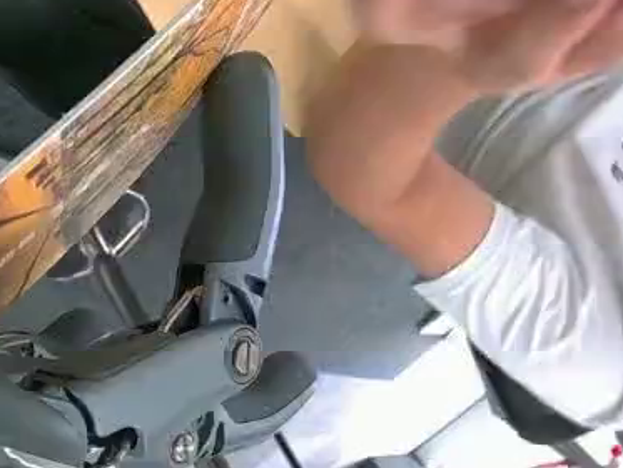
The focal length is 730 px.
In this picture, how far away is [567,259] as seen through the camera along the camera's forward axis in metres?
0.672

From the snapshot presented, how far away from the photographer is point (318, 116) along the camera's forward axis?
55.1cm

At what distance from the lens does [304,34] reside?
1.664 ft

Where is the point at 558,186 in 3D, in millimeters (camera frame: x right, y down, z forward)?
(222, -45, 721)

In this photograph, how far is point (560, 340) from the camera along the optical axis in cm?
65.4

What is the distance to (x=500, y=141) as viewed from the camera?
2.491ft

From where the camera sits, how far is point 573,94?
77.4cm

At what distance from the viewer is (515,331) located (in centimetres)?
64.4

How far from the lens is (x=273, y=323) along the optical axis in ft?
8.103

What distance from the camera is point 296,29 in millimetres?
500
